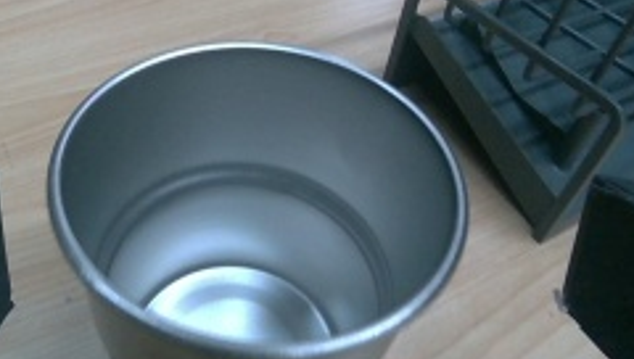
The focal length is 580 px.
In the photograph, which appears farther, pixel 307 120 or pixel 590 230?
pixel 307 120

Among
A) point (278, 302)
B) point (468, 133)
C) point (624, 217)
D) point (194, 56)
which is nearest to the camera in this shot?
point (624, 217)

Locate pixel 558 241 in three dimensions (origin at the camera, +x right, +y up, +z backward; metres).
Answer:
(0.087, -0.023, -0.223)

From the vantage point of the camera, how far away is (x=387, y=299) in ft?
0.466

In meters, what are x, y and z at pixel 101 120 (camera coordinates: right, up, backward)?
(-0.046, 0.013, -0.118)

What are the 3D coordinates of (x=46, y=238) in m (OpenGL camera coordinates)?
(-0.092, -0.020, -0.185)

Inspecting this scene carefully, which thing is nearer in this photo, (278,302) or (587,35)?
(278,302)

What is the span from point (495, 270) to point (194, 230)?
0.108m

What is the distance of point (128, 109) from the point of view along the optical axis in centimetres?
12.4

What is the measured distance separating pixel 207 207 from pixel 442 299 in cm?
8.7

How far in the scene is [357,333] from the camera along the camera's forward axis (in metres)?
0.088

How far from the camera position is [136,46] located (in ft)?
0.864

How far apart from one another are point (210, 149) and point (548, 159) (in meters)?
0.132

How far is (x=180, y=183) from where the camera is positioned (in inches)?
5.95

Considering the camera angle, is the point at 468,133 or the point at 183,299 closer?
the point at 183,299

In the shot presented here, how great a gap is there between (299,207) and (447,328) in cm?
6.8

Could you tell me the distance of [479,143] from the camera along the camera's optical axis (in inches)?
9.96

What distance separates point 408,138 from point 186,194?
62 mm

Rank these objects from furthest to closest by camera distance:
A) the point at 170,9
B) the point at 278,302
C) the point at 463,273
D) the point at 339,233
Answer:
the point at 170,9, the point at 463,273, the point at 278,302, the point at 339,233

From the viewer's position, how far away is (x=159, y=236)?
0.523 ft

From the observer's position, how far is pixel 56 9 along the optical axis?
0.273m

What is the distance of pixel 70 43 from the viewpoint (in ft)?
0.843

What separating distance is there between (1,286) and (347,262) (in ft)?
0.322
